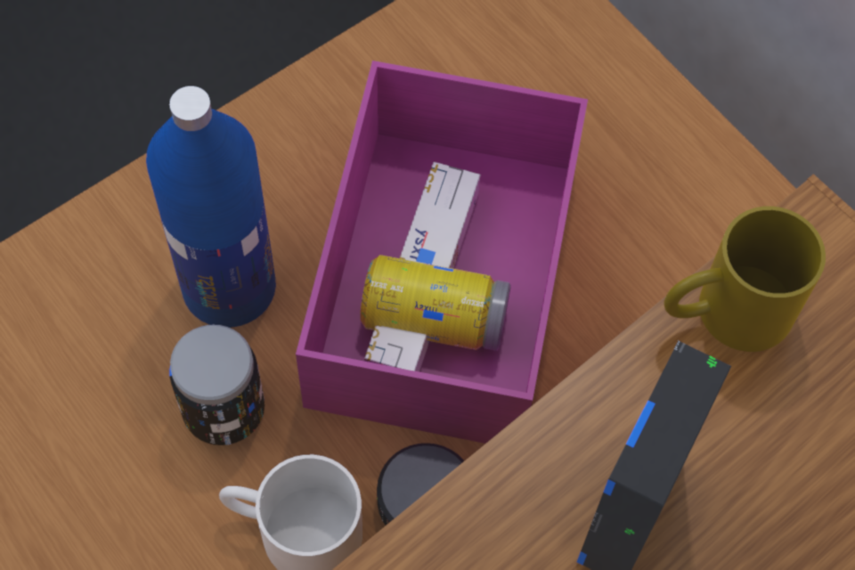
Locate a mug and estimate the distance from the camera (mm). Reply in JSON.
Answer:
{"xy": [765, 264], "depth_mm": 1127}

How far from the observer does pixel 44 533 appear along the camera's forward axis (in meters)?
1.33

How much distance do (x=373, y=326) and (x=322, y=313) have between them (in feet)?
0.17

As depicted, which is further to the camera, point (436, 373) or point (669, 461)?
point (436, 373)

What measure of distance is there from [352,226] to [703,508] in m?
0.52

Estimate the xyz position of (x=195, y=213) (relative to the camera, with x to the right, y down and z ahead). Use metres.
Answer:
(-0.185, -0.057, 1.228)

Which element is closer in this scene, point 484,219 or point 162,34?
point 484,219

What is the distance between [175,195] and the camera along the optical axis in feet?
3.98

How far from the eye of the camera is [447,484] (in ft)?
3.48

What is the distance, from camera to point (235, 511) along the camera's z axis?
1320mm

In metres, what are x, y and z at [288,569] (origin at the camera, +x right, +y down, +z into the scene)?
(-0.117, 0.240, 1.298)

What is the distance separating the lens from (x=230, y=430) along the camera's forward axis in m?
1.34

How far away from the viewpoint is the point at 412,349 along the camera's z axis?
1372 millimetres

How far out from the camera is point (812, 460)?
3.527 feet

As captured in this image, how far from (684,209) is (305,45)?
1068 mm

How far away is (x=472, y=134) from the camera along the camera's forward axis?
4.862 ft

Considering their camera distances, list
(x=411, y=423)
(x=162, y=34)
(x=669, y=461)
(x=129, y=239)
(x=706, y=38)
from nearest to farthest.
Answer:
(x=669, y=461), (x=411, y=423), (x=129, y=239), (x=706, y=38), (x=162, y=34)

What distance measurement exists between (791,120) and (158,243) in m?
0.73

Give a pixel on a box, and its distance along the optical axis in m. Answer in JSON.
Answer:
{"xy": [653, 459], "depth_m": 0.892}
